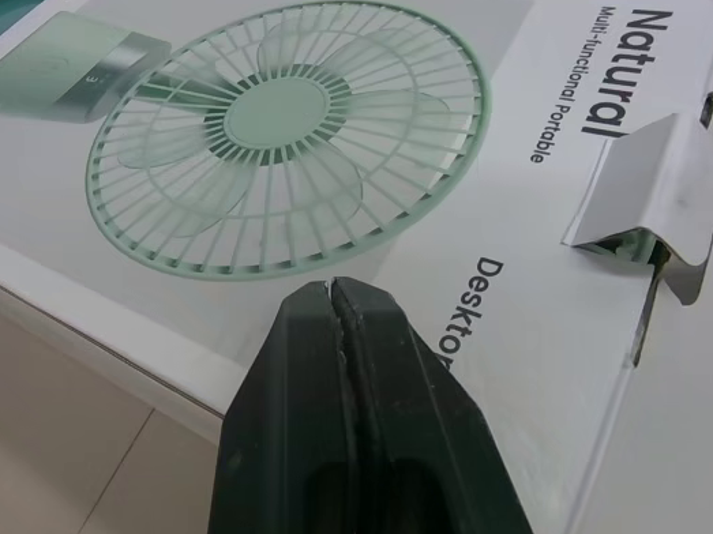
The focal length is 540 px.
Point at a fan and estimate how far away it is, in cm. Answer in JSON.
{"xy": [300, 132], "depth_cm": 13.4}
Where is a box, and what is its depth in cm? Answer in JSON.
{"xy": [186, 143], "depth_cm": 14.2}
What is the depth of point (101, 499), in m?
0.175
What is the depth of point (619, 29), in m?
0.130
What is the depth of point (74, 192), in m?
0.141
